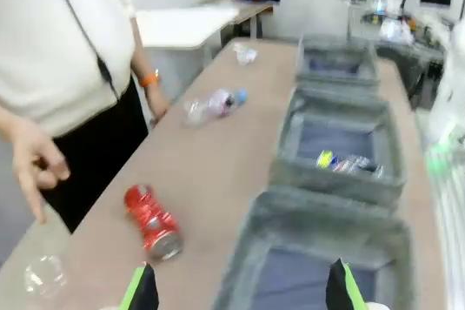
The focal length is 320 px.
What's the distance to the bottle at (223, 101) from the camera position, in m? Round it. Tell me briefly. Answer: I'd say 0.69 m.
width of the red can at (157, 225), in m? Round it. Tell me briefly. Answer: I'd say 0.05 m.
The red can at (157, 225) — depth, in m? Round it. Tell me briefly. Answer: The camera is 0.44 m from the red can at (157, 225).
